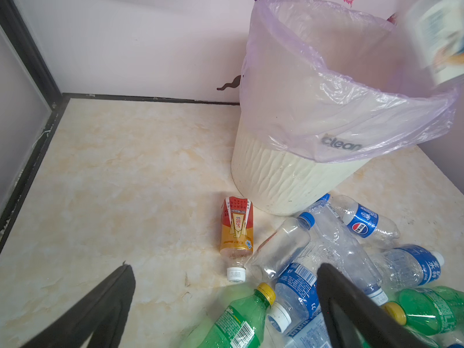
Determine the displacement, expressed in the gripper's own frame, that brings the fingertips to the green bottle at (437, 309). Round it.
Measured from the fingertips in the gripper frame, the green bottle at (437, 309) lies 0.35 m to the right, 0.25 m down and 0.12 m forward.
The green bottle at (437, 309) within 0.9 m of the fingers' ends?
yes
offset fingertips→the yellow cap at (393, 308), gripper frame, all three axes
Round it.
The end effector reaches the yellow cap at (393, 308) with its fingertips after moving 0.28 m to the right, 0.26 m down and 0.12 m forward.
